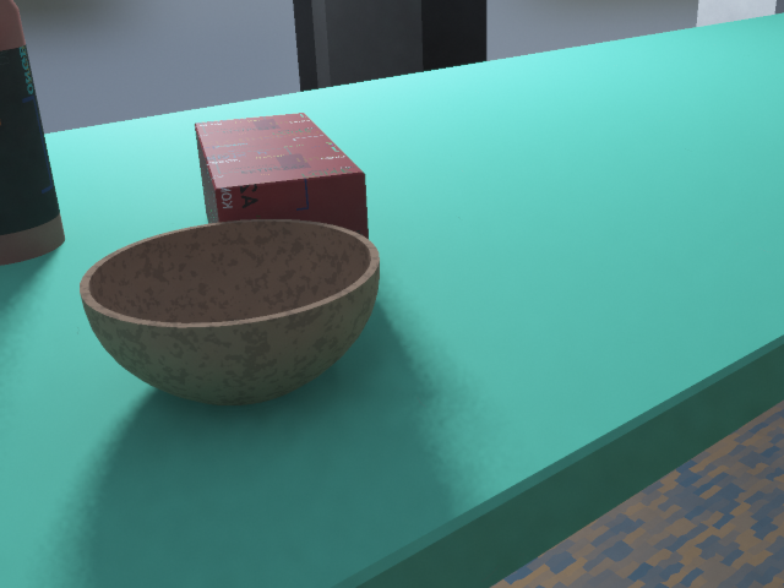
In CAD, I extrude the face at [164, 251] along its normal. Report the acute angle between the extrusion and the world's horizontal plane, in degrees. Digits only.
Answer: 6
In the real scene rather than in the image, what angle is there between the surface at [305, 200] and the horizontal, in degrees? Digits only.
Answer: 90
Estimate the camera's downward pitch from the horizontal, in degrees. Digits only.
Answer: 23
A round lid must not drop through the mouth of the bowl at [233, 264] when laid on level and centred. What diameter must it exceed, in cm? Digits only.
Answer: 9.3
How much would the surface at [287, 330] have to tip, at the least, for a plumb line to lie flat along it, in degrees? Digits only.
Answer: 4
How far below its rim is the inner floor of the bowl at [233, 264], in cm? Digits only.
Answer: 3.4
